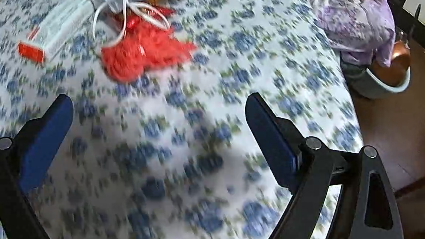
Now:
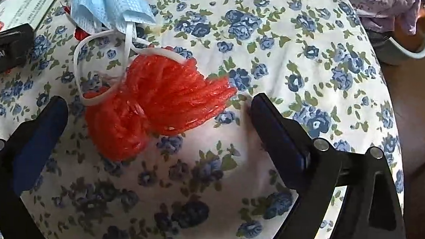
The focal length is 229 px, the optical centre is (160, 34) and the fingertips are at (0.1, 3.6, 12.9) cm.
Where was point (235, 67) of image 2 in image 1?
[239, 69]
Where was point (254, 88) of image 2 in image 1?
[252, 83]
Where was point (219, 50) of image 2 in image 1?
[227, 57]
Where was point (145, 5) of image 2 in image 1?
[172, 22]
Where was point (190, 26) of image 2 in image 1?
[207, 40]
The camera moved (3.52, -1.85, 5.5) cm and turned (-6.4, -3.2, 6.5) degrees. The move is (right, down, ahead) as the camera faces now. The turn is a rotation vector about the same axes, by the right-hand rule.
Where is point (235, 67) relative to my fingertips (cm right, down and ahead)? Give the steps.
Same point in image 1: (239, 69)
Lens distortion: small
With the camera's turn undone = (239, 69) rotated by (6.4, 3.2, -6.5) degrees = (255, 34)
Parallax in y = 34 − 67 = -33 px
Pixels from centre = 34 − 34 = 0 px
Depth = (focal length × move down − pixels from centre × move ahead) ÷ parallax = (229 × (-1.85) − 0 × 5.5) ÷ (-33) = (-423.65 − 0) ÷ (-33) = -423.65 ÷ (-33) = 12.8 cm
Right of the camera ≈ 4.4 cm
Down from the camera ≈ 2.0 cm
From the fingertips = (right, down, depth) − fingertips = (4.4, 2.0, 12.8) − (0.1, 3.6, 12.9) = (4.3, -1.6, -0.1) cm
Between the fingers? maybe
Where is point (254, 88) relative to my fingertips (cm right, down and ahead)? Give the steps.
Same point in image 1: (252, 83)
Lens distortion: significant, but it mostly cancels in the depth
With the camera's turn undone = (252, 83) rotated by (6.4, 3.2, -6.5) degrees = (269, 46)
Parallax in y = 46 − 88 = -42 px
Pixels from centre = 46 − 34 = 12 px
Depth = (focal length × move down − pixels from centre × move ahead) ÷ parallax = (229 × (-1.85) − 12 × 5.5) ÷ (-42) = (-423.65 − 66) ÷ (-42) = -489.65 ÷ (-42) = 11.7 cm
Right of the camera ≈ 5.2 cm
Down from the camera ≈ 3.0 cm
From the fingertips = (right, down, depth) − fingertips = (5.2, 3.0, 11.7) − (0.1, 3.6, 12.9) = (5.1, -0.6, -1.2) cm
Between the fingers? no
